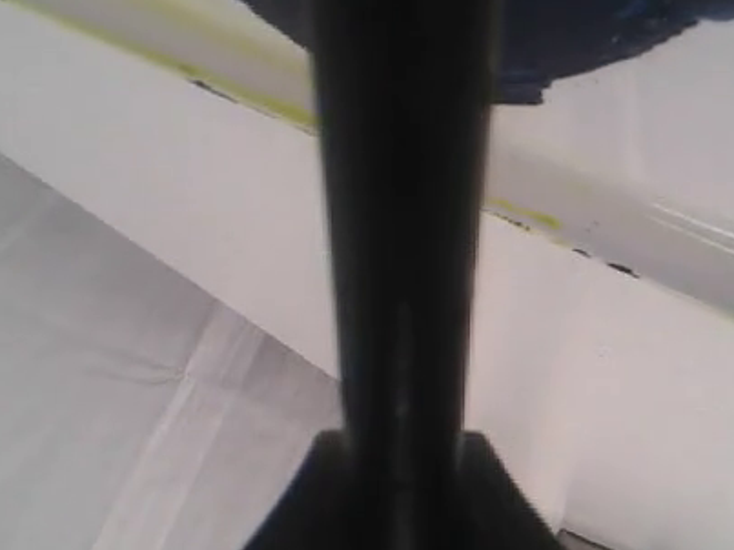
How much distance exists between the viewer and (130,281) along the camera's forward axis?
0.653m

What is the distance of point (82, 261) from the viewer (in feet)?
2.046

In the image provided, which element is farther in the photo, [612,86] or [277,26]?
[277,26]

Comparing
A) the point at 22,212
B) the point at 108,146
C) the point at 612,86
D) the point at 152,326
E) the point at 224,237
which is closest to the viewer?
the point at 612,86

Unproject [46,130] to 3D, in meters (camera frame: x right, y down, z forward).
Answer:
(-0.144, -0.065, 0.409)

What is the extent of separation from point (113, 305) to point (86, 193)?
0.152 metres

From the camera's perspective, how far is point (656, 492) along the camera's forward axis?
0.500m

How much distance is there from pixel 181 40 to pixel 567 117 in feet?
0.326

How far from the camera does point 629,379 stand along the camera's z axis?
1.062 ft

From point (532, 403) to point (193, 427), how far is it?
0.357 m

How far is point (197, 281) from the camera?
24.24 inches

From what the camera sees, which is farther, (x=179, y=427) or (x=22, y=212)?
(x=179, y=427)

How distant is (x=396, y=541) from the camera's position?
10.2cm

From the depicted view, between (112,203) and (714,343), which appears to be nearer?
(714,343)

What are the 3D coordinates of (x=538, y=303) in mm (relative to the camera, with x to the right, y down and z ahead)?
(57, 9, 296)

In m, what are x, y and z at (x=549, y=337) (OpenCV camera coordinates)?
(0.066, 0.023, 0.325)

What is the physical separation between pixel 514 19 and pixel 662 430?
10.31 inches

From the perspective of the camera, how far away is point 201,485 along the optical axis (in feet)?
2.409

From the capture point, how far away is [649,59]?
0.145 metres

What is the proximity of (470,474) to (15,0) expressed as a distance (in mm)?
192

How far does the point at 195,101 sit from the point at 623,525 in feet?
1.726

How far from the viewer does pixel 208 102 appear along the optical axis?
27.2 centimetres

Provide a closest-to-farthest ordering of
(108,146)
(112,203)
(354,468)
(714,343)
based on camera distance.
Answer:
(354,468) < (714,343) < (108,146) < (112,203)
